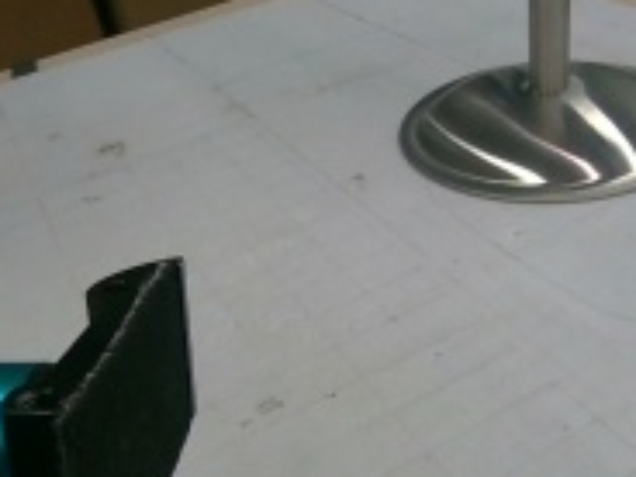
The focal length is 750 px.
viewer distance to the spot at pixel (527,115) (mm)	362
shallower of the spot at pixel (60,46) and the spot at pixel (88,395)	spot at pixel (88,395)
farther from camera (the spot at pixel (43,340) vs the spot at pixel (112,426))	spot at pixel (43,340)
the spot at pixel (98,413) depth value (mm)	75
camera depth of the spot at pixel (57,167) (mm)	427
